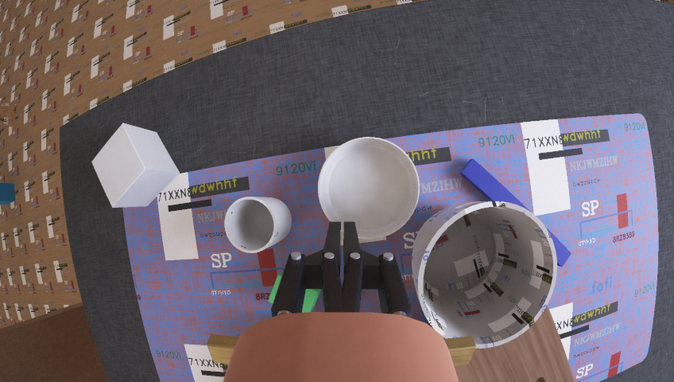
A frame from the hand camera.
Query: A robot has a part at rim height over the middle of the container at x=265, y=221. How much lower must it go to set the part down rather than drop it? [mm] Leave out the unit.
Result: 42
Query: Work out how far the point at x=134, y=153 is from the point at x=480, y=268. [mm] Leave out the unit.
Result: 313
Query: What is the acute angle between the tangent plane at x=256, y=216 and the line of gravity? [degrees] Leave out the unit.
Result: 90
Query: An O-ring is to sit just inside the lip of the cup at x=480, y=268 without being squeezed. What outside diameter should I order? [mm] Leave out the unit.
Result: 82
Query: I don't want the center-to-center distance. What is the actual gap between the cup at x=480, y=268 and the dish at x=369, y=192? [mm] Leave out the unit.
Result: 12
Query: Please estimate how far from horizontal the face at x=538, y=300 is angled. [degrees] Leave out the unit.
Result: 90
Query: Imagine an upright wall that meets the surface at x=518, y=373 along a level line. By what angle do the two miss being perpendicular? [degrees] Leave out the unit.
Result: 0
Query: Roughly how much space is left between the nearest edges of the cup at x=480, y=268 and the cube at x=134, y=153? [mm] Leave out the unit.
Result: 221
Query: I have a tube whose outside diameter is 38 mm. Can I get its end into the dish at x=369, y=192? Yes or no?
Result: Yes.
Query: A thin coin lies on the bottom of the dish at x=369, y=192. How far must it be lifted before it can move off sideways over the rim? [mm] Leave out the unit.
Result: 24
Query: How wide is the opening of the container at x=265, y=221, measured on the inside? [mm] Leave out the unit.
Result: 38
